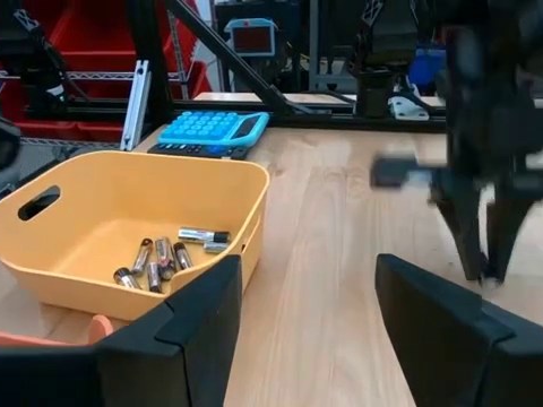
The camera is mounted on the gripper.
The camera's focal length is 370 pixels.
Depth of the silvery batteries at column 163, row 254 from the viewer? The camera is separated from the silvery batteries at column 163, row 254 by 32.3 cm.
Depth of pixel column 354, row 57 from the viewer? The camera is separated from pixel column 354, row 57 by 52.5 cm.
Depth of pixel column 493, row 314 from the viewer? The camera is separated from pixel column 493, row 314 by 7.0 cm.
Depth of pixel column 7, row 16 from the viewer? The camera is separated from pixel column 7, row 16 by 56.7 cm.
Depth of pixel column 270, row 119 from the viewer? The camera is separated from pixel column 270, row 119 by 56.9 cm.
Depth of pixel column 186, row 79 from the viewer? The camera is separated from pixel column 186, row 79 by 141.7 cm.
